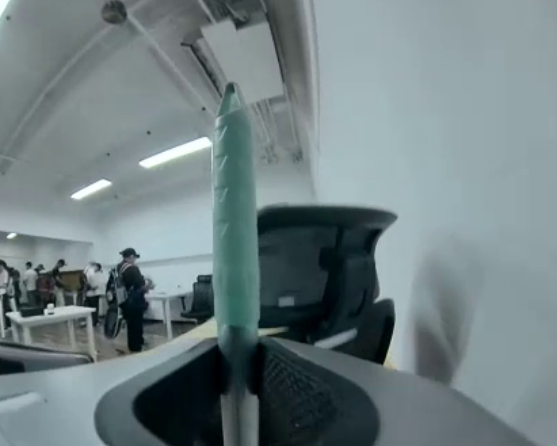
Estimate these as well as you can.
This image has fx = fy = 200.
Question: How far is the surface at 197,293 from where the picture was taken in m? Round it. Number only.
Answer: 3.4

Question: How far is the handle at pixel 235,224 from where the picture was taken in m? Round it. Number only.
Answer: 0.1

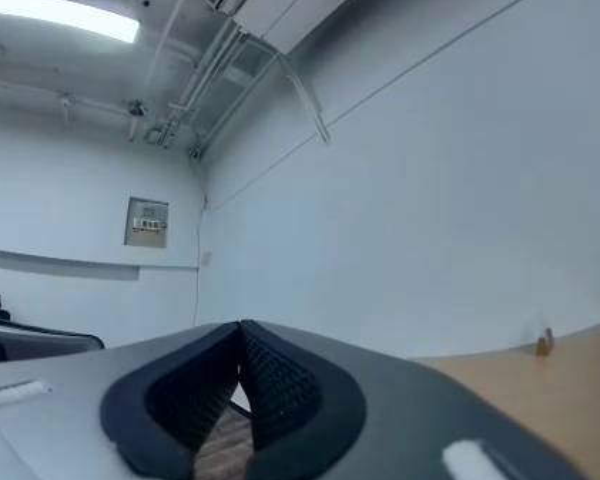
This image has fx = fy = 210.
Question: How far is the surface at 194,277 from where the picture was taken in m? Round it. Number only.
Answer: 2.2

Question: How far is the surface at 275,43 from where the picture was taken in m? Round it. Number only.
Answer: 1.2

